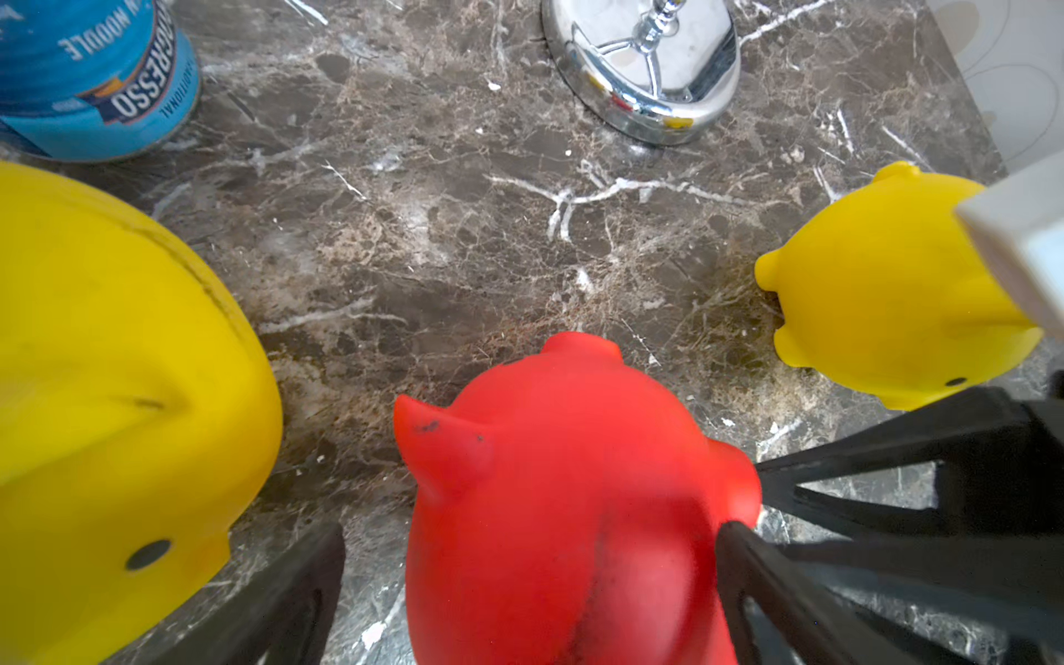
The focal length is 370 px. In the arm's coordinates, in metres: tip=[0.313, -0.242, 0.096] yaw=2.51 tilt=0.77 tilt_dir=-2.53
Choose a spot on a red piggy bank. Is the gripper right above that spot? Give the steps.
Red piggy bank: at (578, 490)
Going straight down, the gripper lands at: (527, 542)
Error right in the picture ≈ 0.009 m
Error up in the picture ≈ 0.013 m
Picture right, in the arm's axes = (cos(yaw), sin(yaw)) = (cos(2.51), sin(2.51)) = (-0.807, 0.590)
Picture up, in the arm's axes = (-sin(yaw), cos(yaw)) = (-0.590, -0.807)
Move = error right × picture right + error up × picture up = 0.009 × (-0.807, 0.590) + 0.013 × (-0.590, -0.807) = (-0.015, -0.005) m
Target = tip + move = (0.313, -0.242) + (-0.015, -0.005) = (0.298, -0.247) m
Length of the move = √((-0.015)² + (-0.005)²) = 0.016 m
Lined up (within 0.02 m)? 0.016 < 0.02, so yes
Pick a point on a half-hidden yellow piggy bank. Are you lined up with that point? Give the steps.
Half-hidden yellow piggy bank: at (142, 400)
Going straight down, the gripper lands at: (527, 542)
Error right in the picture ≈ -0.078 m
Error up in the picture ≈ 0.031 m
Picture right, in the arm's axes = (cos(yaw), sin(yaw)) = (cos(2.51), sin(2.51)) = (-0.807, 0.590)
Picture up, in the arm's axes = (-sin(yaw), cos(yaw)) = (-0.590, -0.807)
Move = error right × picture right + error up × picture up = -0.078 × (-0.807, 0.590) + 0.031 × (-0.590, -0.807) = (0.045, -0.071) m
Target = tip + move = (0.313, -0.242) + (0.045, -0.071) = (0.358, -0.313) m
Length of the move = √(0.045² + (-0.071)²) = 0.084 m
Lined up (within 0.02 m)? 0.084 ≥ 0.02, so no
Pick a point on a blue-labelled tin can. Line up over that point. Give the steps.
Blue-labelled tin can: at (97, 61)
Going straight down, the gripper lands at: (527, 542)
Error right in the picture ≈ -0.142 m
Error up in the picture ≈ 0.144 m
Picture right, in the arm's axes = (cos(yaw), sin(yaw)) = (cos(2.51), sin(2.51)) = (-0.807, 0.590)
Picture up, in the arm's axes = (-sin(yaw), cos(yaw)) = (-0.590, -0.807)
Move = error right × picture right + error up × picture up = -0.142 × (-0.807, 0.590) + 0.144 × (-0.590, -0.807) = (0.030, -0.200) m
Target = tip + move = (0.313, -0.242) + (0.030, -0.200) = (0.343, -0.442) m
Length of the move = √(0.030² + (-0.200)²) = 0.202 m
Already lined up (within 0.02 m)? 0.202 ≥ 0.02, so no
